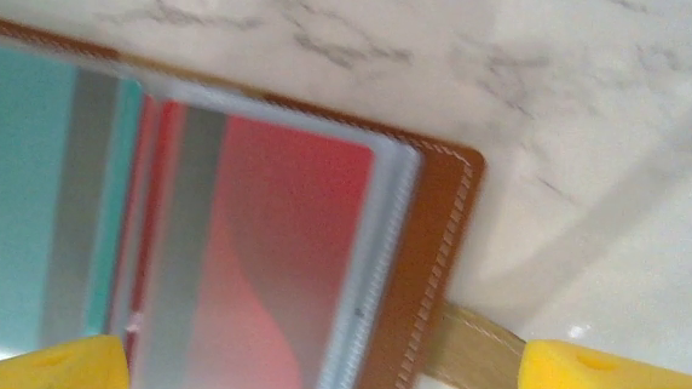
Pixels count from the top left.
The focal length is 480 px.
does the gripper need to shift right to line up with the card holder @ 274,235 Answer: No.
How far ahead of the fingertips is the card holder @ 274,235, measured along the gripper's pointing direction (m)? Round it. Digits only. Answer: 0.04
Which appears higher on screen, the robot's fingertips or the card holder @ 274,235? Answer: The card holder @ 274,235.
